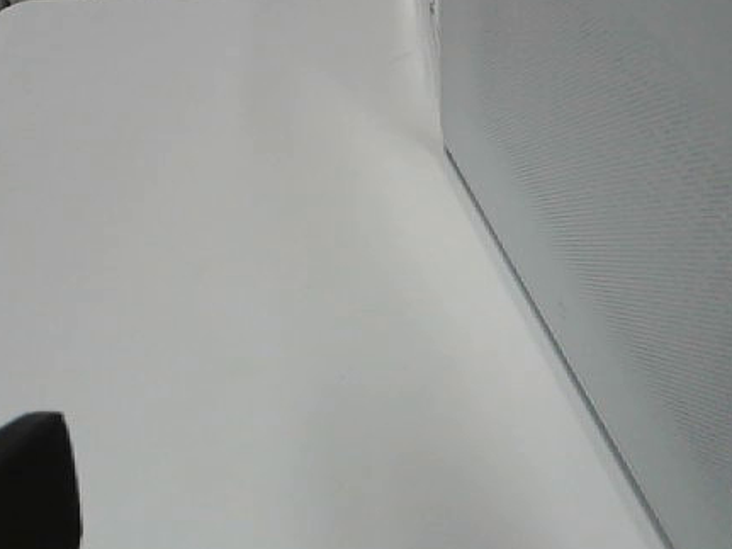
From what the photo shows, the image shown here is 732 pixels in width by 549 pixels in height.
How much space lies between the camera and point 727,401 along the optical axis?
283 mm

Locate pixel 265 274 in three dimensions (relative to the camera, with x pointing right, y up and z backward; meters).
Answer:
(-0.056, 0.000, -0.478)

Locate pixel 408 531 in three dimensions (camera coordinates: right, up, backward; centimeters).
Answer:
(1.9, -11.3, -37.4)

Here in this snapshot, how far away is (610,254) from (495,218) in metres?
0.140

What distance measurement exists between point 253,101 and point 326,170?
0.091m

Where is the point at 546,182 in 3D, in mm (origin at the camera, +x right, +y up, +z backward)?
(84, 43, -384)

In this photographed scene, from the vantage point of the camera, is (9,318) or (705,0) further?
(9,318)

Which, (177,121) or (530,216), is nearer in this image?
(530,216)

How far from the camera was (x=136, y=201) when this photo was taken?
525 mm

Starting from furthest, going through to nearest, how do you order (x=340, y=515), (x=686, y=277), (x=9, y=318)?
(x=9, y=318) > (x=340, y=515) > (x=686, y=277)

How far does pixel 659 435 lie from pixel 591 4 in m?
0.177

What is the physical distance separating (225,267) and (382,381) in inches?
4.76

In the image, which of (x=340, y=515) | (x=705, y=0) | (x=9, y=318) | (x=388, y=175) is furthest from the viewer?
(x=388, y=175)

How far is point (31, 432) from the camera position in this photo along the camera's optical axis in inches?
4.35

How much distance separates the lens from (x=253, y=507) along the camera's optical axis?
38.8 centimetres

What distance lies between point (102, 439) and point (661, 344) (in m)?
0.265

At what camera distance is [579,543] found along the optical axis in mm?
364

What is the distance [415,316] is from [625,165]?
0.172 metres

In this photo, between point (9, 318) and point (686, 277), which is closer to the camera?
point (686, 277)

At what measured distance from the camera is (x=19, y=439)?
108 mm

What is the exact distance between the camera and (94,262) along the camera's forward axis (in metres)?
0.493

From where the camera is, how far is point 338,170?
1.737ft

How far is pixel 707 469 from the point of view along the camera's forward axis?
0.314 meters
